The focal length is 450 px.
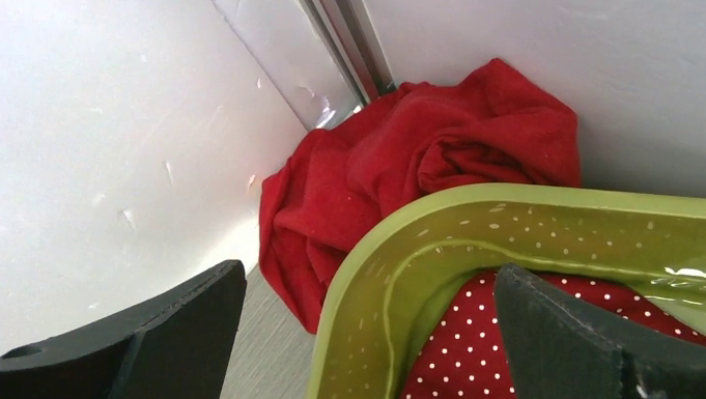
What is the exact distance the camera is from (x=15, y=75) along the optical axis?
215 mm

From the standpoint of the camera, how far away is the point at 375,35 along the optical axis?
1.158ft

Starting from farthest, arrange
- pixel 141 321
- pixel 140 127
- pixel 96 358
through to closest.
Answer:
pixel 140 127
pixel 141 321
pixel 96 358

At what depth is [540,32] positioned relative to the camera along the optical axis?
215 mm

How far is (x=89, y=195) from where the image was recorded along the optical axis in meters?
0.279

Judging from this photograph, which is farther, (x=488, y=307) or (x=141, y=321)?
(x=488, y=307)

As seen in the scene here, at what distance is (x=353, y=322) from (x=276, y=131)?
0.210 m

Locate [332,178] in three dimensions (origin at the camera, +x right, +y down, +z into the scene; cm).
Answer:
(-1.5, -1.5, 34.2)

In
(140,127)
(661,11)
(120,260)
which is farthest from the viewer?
(120,260)

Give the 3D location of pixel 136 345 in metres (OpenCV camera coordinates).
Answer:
(-0.040, 0.027, 0.084)

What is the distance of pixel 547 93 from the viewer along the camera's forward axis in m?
0.251

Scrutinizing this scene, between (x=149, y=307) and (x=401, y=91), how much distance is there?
32.1 centimetres

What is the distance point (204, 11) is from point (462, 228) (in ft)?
0.637

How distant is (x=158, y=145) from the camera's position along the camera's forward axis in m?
0.297

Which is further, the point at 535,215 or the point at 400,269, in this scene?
the point at 400,269

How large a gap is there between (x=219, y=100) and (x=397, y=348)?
0.206 m

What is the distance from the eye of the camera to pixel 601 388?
3.01 inches

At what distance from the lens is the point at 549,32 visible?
0.211 m

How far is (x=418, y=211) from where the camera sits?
19.4 centimetres

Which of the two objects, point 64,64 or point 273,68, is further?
point 273,68

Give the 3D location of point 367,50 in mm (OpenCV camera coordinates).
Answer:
(12, -118, 359)

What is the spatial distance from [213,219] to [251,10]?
0.168 meters

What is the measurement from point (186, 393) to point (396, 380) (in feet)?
0.680
